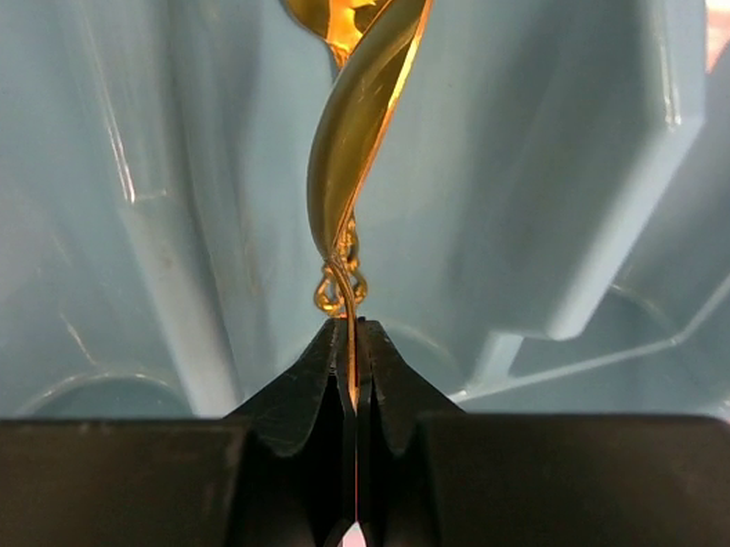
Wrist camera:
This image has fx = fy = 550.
The estimated distance from the tray seen at (120, 130) to the gold spoon seen at (362, 102) is five centimetres.
The camera sees the tray seen at (120, 130) at a depth of ten centimetres.
The depth offset of point (267, 286) relative to the gold spoon seen at (362, 102) is thirteen centimetres.
From the lens, point (657, 133) is about thirteen centimetres away.
Between point (532, 78) and point (385, 301), the one more in the foreground is point (532, 78).
Of point (718, 281) and point (181, 243), the camera is closer to point (181, 243).
The depth of point (593, 47) is fourteen centimetres.
